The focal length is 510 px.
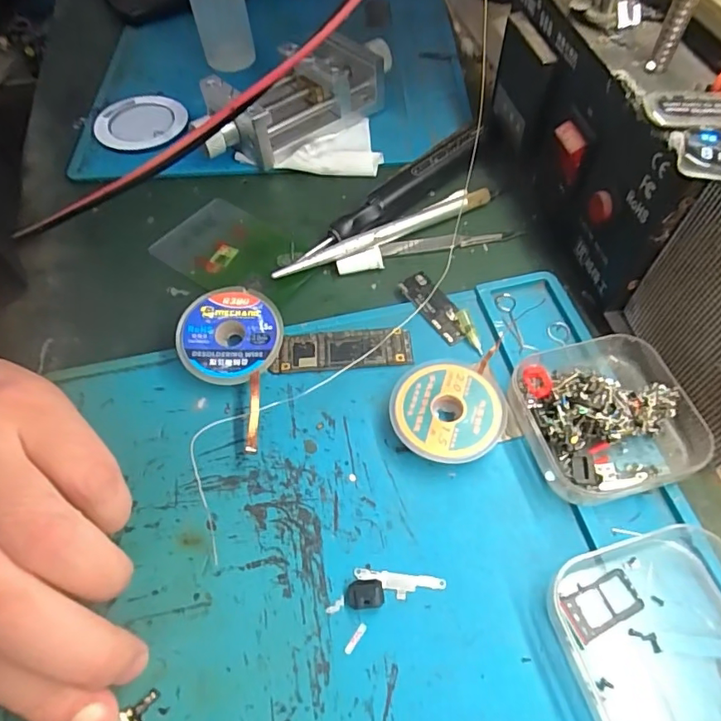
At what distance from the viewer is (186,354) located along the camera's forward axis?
0.22 meters

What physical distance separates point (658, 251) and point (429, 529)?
0.463 ft

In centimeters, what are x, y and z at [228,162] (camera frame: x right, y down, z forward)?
(-7.9, -11.8, 31.1)

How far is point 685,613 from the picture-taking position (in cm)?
16.2

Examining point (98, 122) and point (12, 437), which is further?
point (98, 122)

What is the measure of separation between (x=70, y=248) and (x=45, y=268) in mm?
18

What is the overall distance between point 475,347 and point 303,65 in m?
0.21

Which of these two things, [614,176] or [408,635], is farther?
[614,176]

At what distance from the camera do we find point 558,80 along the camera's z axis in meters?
0.23

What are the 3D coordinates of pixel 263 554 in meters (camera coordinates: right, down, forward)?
(-0.036, 0.072, 0.185)

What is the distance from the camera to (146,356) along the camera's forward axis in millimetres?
235

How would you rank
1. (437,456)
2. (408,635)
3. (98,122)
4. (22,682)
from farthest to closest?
(98,122)
(437,456)
(408,635)
(22,682)

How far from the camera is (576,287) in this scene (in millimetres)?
252

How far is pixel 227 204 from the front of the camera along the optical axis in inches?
11.70

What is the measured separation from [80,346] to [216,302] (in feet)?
0.24

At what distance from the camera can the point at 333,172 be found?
30.6 cm

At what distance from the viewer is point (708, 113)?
173mm

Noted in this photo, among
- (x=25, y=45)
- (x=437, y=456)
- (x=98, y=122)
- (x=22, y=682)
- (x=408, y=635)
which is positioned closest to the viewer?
(x=22, y=682)

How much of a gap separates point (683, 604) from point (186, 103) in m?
0.39

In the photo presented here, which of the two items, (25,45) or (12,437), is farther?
(25,45)

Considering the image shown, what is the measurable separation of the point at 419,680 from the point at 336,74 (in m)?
0.30

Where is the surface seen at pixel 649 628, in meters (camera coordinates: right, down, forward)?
(0.095, 0.088, 0.159)

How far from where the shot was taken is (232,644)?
0.555 ft
